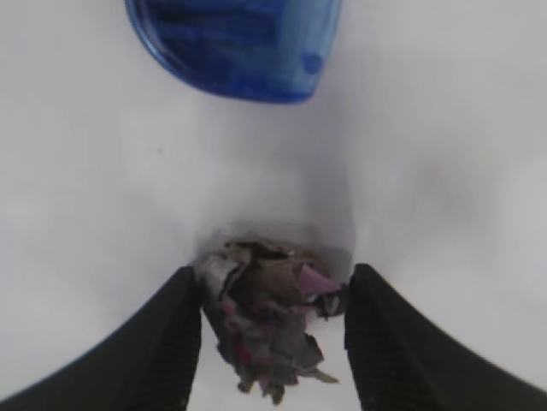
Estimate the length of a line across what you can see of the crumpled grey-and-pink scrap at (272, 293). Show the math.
Real size: about 3.8 cm
Edges: (253, 239), (303, 376)
Apparent size = sqrt((303 - 253)^2 + (376 - 239)^2) = 146 px
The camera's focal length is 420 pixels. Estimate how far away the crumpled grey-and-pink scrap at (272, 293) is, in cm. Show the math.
Distance from the camera = focal length * real size / apparent size = 420 * 3.8 / 146 = 10.9 cm
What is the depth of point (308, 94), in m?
0.089
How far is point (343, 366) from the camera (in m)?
0.144
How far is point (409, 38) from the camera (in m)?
0.098
